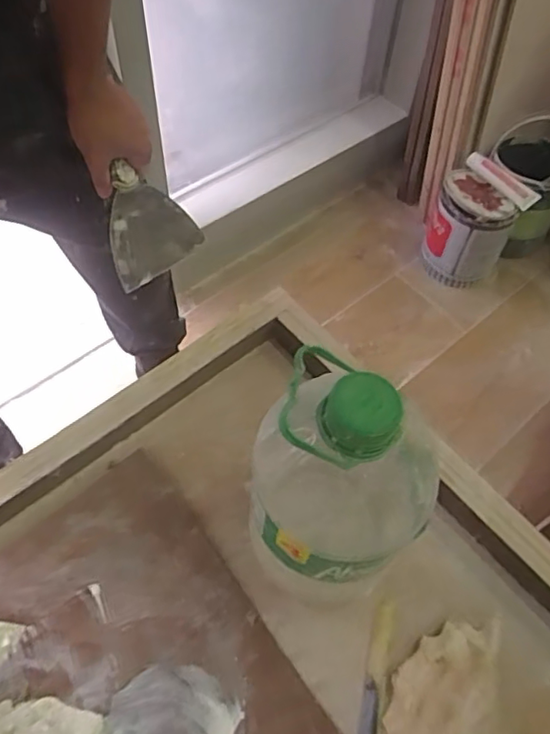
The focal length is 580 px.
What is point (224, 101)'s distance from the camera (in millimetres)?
1010

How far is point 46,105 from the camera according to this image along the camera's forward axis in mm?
551

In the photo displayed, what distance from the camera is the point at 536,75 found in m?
1.009

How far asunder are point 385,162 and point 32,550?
1.058 meters

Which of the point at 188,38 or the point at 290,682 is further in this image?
the point at 188,38

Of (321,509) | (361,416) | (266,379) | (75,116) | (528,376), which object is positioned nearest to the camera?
(361,416)

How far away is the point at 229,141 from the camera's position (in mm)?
1094

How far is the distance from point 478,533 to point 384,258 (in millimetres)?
725

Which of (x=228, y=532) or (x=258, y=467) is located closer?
(x=258, y=467)

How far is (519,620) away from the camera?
0.594 meters

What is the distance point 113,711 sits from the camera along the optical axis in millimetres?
556

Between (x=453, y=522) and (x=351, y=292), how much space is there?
652 millimetres

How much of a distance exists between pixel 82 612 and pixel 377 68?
3.809ft

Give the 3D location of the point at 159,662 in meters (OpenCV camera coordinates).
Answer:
(-0.107, 0.266, 0.575)

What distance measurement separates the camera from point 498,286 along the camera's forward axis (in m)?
1.172

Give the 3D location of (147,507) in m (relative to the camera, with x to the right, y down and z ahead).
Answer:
(-0.134, 0.140, 0.630)

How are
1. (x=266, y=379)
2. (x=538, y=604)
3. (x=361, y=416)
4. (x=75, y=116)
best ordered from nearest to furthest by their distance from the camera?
1. (x=361, y=416)
2. (x=75, y=116)
3. (x=538, y=604)
4. (x=266, y=379)

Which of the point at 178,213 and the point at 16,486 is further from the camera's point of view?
the point at 178,213

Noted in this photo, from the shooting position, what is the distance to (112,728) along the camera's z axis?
55.0 cm

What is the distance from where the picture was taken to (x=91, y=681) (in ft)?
1.852

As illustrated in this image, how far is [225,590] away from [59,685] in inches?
6.49

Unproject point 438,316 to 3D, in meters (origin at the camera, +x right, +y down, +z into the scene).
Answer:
(0.331, -0.111, 1.173)

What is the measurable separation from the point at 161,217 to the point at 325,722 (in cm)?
52.0
